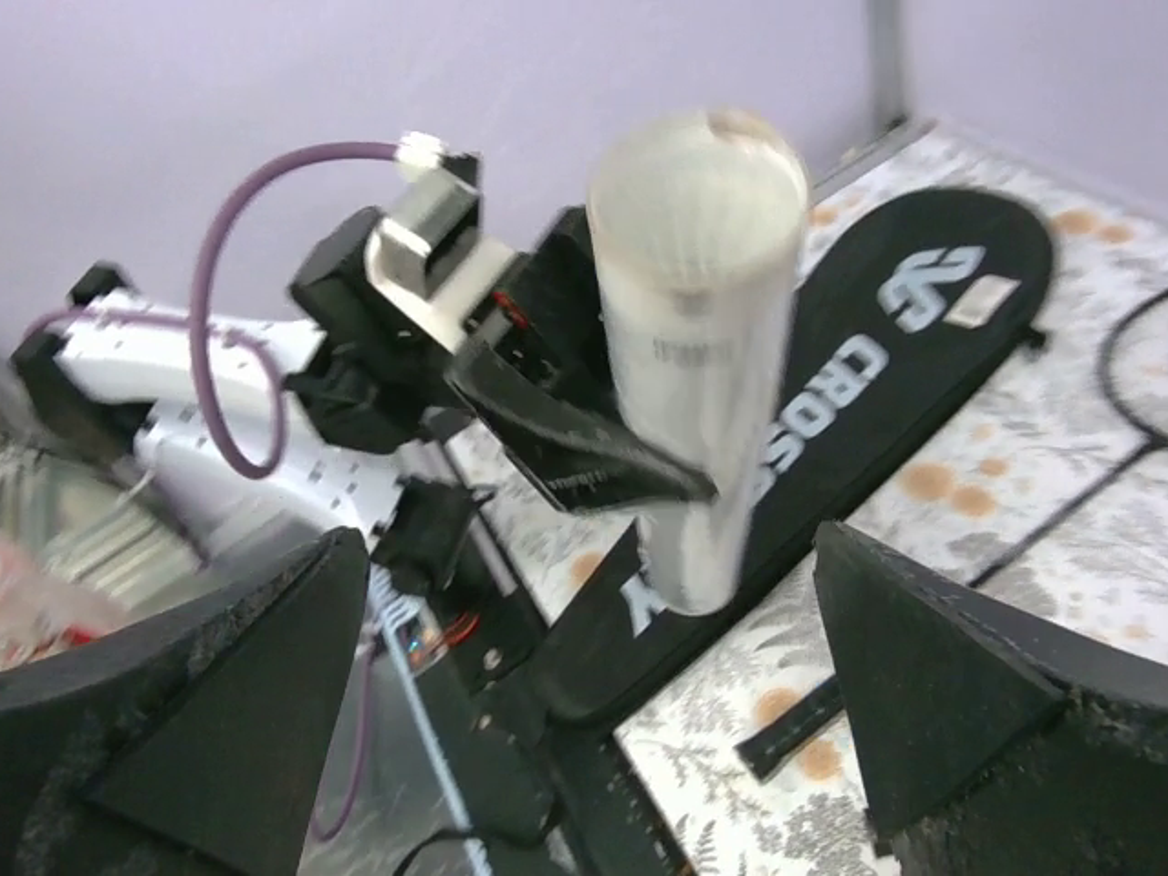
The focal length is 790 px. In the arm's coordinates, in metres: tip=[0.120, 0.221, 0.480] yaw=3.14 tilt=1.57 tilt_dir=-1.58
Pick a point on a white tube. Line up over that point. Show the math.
White tube: pixel (696, 205)
Spot straight below the gripper: below the image
Error right in the image ≈ 0.027 m
Error up in the image ≈ 0.138 m
Image right, in the arm's axes = (cos(yaw), sin(yaw)) = (cos(3.14), sin(3.14)) = (-1.000, 0.002)
Image up, in the arm's axes = (-sin(yaw), cos(yaw)) = (-0.002, -1.000)
Move = error right × image right + error up × image up = 0.027 × (-1.000, 0.002) + 0.138 × (-0.002, -1.000) = (-0.027, -0.138) m
Target = tip + move = (0.120, 0.221) + (-0.027, -0.138) = (0.093, 0.083) m
Length of the move = √((-0.027)² + (-0.138)²) = 0.141 m
Lined up already (within 0.02 m)? 0.141 ≥ 0.02, so no
